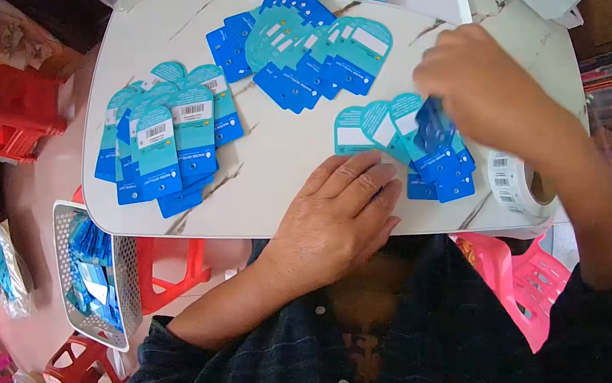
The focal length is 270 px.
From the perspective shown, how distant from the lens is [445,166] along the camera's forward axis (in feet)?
0.83

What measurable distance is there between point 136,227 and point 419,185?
311 mm

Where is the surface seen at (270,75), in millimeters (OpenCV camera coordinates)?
(-36, -114, 246)

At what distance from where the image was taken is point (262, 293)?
233 mm

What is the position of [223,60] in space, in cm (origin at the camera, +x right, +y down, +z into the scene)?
(-8.8, -13.8, 24.8)

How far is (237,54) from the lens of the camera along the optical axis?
0.25m

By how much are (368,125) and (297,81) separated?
0.276ft

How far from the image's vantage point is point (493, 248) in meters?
0.49

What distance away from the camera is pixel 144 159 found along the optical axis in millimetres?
238

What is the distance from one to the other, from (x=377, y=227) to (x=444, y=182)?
0.330ft

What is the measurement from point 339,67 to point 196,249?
72.8 cm

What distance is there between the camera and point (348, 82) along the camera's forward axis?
0.840ft

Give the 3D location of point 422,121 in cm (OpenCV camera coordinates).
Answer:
(9.2, -5.7, 19.4)

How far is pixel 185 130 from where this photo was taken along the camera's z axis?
244 millimetres

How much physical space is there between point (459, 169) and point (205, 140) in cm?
26.3

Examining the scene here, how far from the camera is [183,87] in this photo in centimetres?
24.8

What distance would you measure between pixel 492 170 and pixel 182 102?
1.154ft

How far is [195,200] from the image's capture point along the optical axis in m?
0.25
